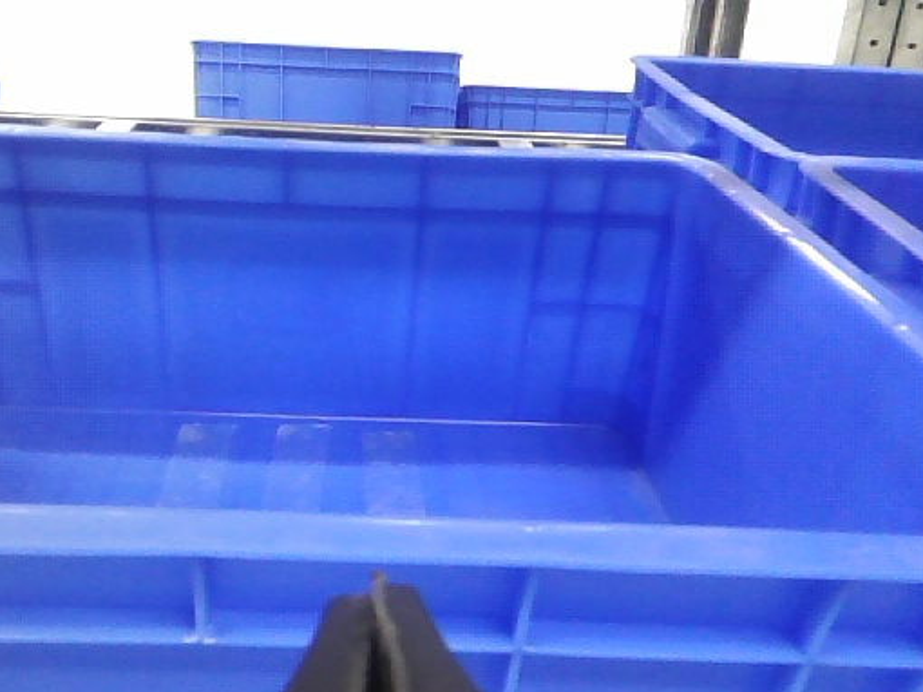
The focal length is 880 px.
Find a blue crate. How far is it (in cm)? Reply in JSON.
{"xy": [243, 80], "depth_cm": 107.9}
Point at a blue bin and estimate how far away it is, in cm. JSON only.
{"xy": [127, 394], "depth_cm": 47.0}
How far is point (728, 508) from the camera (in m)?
0.365
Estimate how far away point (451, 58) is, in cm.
108.4
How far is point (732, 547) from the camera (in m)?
0.175
